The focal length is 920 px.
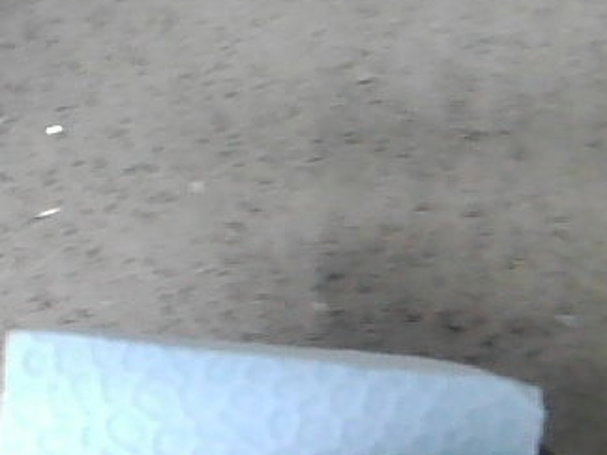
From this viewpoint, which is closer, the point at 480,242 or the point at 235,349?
the point at 235,349

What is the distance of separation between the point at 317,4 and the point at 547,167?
3.31 inches

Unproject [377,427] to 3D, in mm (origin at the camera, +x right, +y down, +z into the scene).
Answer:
(8, 22, 101)

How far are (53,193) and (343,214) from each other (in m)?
0.085

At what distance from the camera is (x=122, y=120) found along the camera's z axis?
273mm

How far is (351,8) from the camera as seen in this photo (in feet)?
0.928

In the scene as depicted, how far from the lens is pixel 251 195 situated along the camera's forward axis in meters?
0.267

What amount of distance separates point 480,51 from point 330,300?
87 millimetres

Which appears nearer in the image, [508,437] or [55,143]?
[508,437]

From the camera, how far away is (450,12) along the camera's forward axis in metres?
0.282

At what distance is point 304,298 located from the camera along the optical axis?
25.8 centimetres

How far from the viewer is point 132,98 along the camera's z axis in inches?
10.83

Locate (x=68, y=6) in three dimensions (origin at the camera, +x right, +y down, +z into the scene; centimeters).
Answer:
(-7.3, -6.8, 28.4)

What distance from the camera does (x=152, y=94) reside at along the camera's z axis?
276 mm

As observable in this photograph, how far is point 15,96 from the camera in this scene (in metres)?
0.275

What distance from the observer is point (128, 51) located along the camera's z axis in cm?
27.9

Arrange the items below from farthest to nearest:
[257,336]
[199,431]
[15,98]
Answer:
1. [15,98]
2. [257,336]
3. [199,431]

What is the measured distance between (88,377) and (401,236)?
17.1 centimetres

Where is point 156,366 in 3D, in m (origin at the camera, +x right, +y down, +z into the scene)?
(-0.016, 0.015, 0.101)

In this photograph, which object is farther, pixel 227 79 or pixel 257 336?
pixel 227 79

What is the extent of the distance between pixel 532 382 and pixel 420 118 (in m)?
0.081

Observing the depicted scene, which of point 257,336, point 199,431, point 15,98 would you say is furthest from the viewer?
point 15,98

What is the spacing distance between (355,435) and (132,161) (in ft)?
0.601
